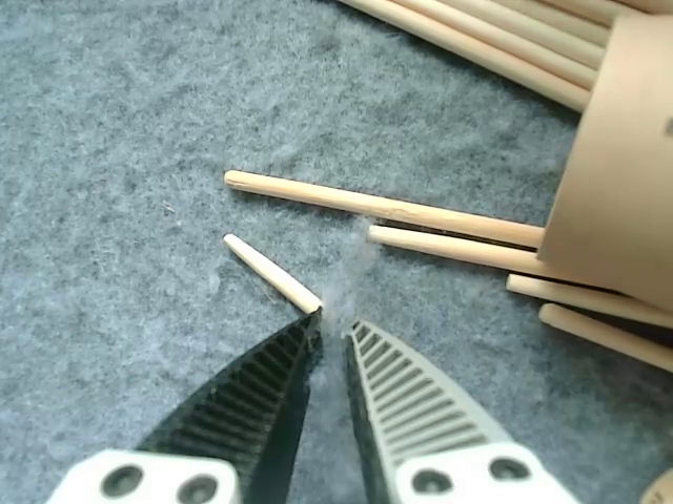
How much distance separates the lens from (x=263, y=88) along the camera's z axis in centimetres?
15.3

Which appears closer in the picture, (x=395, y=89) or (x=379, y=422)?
(x=379, y=422)

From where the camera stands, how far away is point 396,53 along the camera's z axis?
0.480ft

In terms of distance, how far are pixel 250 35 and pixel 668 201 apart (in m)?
0.129

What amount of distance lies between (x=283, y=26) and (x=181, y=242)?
0.077 meters

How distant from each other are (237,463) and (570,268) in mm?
78

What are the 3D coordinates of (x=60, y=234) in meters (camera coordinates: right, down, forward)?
(-0.093, -0.006, 0.162)

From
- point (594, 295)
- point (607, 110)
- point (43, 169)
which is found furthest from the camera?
point (43, 169)

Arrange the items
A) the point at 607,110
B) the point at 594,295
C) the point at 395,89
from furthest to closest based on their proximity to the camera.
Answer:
the point at 395,89, the point at 594,295, the point at 607,110

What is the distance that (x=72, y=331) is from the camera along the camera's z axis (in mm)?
157

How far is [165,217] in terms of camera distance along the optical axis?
0.508 feet

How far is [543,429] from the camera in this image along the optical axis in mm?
128

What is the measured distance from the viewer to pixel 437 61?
0.144 meters

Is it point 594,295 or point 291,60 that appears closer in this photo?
point 594,295

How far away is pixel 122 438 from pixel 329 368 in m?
0.070

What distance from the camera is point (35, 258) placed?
0.163 meters

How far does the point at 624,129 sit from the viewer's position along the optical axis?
0.081 meters

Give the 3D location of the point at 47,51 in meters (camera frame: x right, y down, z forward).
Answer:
(-0.103, -0.072, 0.170)

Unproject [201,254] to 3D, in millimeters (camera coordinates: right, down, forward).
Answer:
(-43, 1, 151)

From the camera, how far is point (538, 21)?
0.133 meters

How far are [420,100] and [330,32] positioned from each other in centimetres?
3.7

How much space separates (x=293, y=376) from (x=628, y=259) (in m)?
0.070
